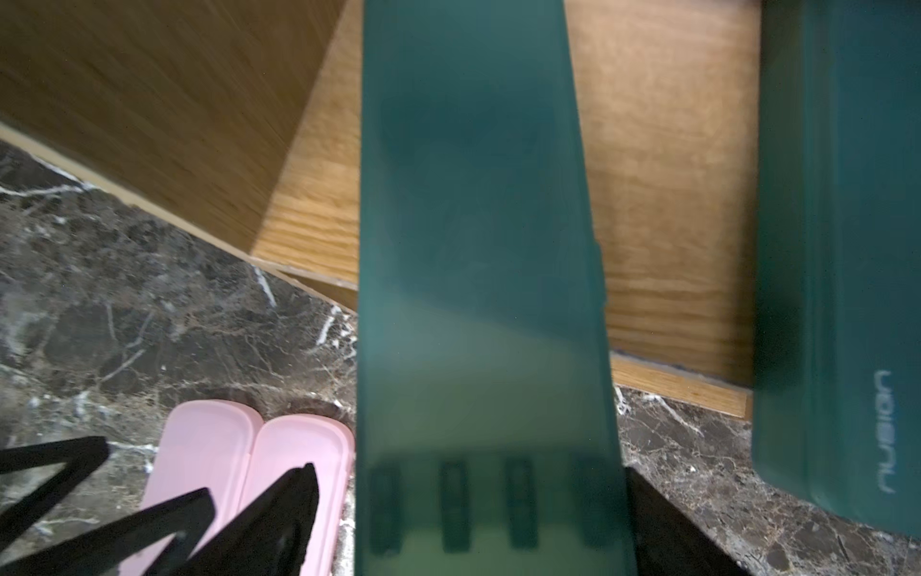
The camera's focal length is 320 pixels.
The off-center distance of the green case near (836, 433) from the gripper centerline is 9.9 cm to the right.
